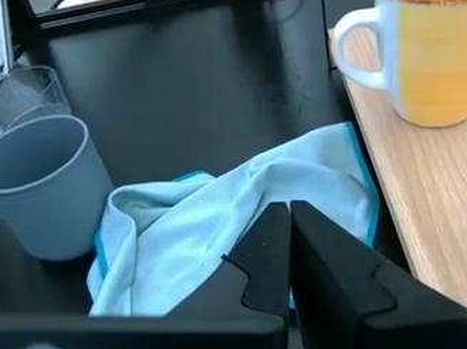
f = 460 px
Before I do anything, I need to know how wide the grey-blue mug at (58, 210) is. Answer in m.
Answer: 0.076 metres
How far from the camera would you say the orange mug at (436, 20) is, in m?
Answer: 0.275 metres
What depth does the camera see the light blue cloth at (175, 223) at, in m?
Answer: 0.346 metres
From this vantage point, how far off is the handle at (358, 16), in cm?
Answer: 33.2 centimetres
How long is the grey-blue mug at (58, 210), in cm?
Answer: 11.3 centimetres
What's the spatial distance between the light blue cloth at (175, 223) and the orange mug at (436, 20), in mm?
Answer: 226 millimetres
